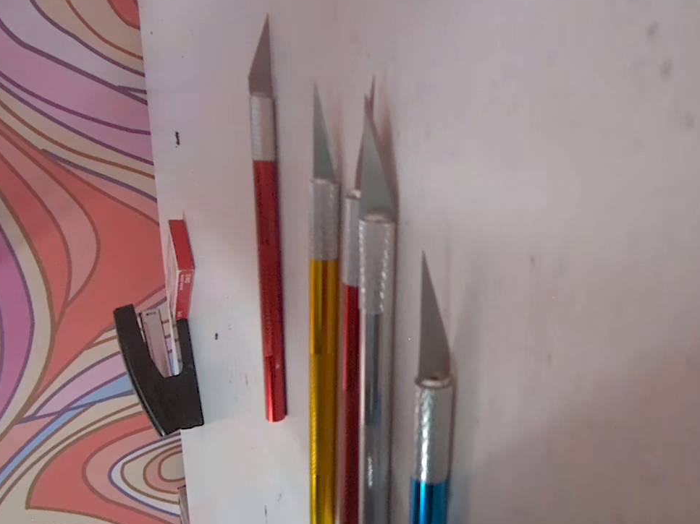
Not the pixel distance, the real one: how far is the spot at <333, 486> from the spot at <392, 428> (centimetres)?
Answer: Just about 4.3 cm.
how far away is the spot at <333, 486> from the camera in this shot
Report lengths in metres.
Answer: Approximately 0.160 m.
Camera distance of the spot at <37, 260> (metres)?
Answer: Roughly 0.551 m from the viewpoint.
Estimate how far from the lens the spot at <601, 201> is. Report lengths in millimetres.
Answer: Somewhere near 58 mm.
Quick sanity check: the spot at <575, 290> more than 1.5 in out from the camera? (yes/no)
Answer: Yes.
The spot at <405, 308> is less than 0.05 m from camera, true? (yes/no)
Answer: No.
